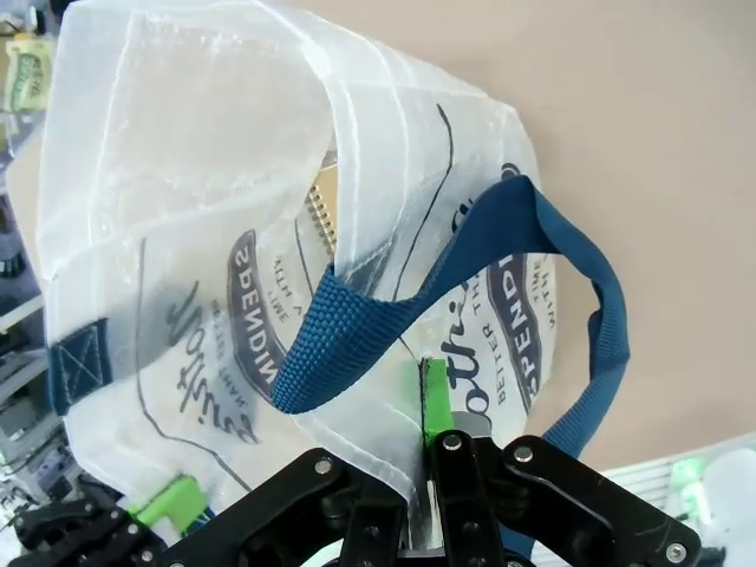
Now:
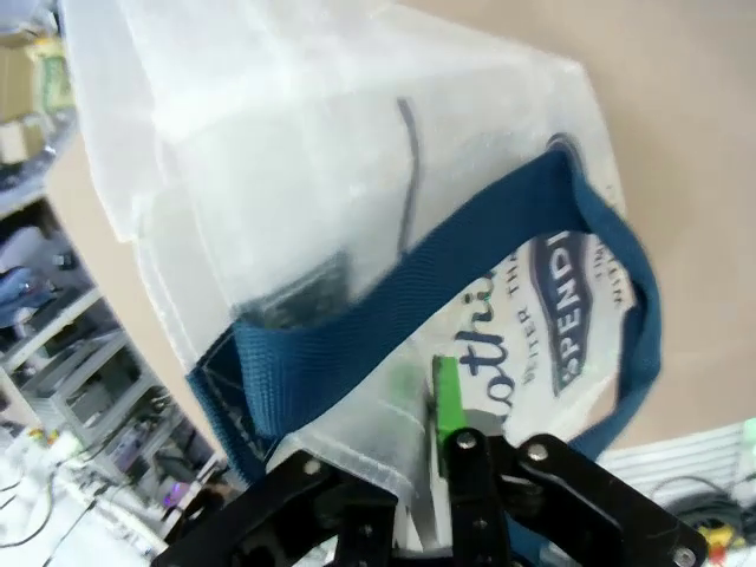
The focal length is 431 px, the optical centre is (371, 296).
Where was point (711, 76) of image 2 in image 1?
[647, 126]
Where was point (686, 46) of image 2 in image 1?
[626, 98]
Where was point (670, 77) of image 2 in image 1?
[607, 125]
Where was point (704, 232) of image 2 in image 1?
[630, 269]
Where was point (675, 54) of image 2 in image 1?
[614, 105]
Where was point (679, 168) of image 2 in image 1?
[609, 209]
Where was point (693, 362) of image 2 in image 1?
[617, 394]
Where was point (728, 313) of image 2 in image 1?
[652, 348]
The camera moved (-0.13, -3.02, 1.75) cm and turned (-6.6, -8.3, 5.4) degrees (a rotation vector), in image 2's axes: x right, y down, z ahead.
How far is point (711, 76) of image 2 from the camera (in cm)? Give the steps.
Same point in image 1: (647, 126)
Lens distortion: too large to triangulate
Depth by eye: about 21.0 cm
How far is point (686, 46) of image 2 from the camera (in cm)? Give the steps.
Same point in image 1: (626, 98)
Lens distortion: too large to triangulate
Depth by eye: about 21.0 cm
